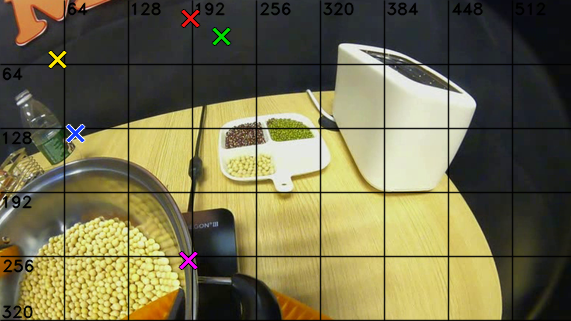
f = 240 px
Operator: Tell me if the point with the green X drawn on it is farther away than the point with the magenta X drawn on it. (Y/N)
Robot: Y
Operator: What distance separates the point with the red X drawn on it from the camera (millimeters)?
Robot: Depth: 368 mm.
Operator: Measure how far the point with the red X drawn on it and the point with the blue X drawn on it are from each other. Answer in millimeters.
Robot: The distance is about 483 mm.
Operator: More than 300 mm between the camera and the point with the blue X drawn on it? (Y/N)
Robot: Y
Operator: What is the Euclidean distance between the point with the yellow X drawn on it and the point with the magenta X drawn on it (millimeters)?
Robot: Straight line: 604 mm.
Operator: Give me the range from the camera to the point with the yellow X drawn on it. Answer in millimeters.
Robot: Close to 301 mm.
